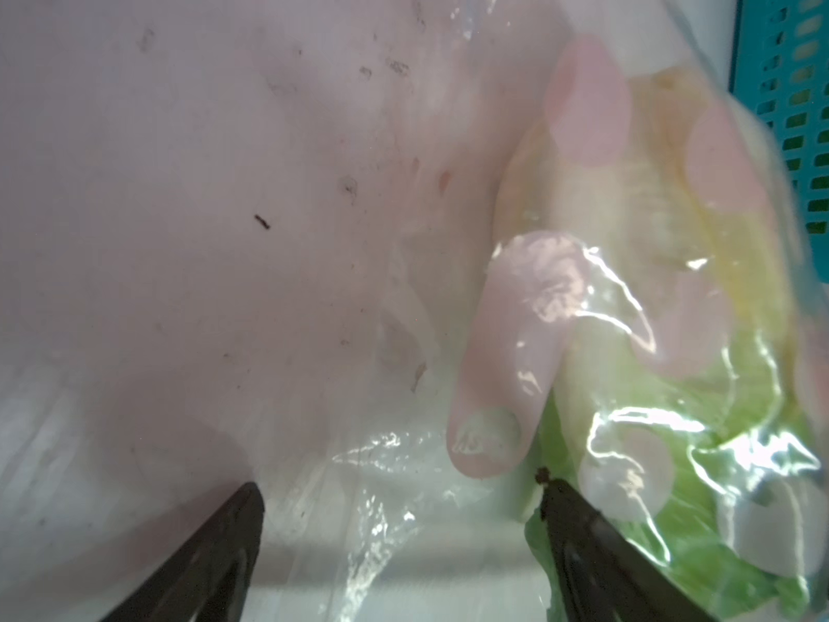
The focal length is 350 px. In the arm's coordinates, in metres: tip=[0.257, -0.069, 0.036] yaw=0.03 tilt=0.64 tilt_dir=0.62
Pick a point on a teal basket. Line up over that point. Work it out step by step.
Teal basket: at (810, 87)
Spot straight below the gripper: (362, 457)
Error right in the picture ~ 0.233 m
Error up in the picture ~ 0.144 m
Picture right, in the arm's axes = (cos(yaw), sin(yaw)) = (cos(0.03), sin(0.03)) = (1.000, 0.030)
Picture up, in the arm's axes = (-sin(yaw), cos(yaw)) = (-0.030, 1.000)
Move = error right * picture right + error up * picture up = 0.233 * (1.000, 0.030) + 0.144 * (-0.030, 1.000) = (0.229, 0.151) m
Target = tip + move = (0.257, -0.069) + (0.229, 0.151) = (0.486, 0.082) m
Length of the move = sqrt(0.229**2 + 0.151**2) = 0.274 m
Lined up before the move (within 0.02 m)? 0.274 >= 0.02, so no
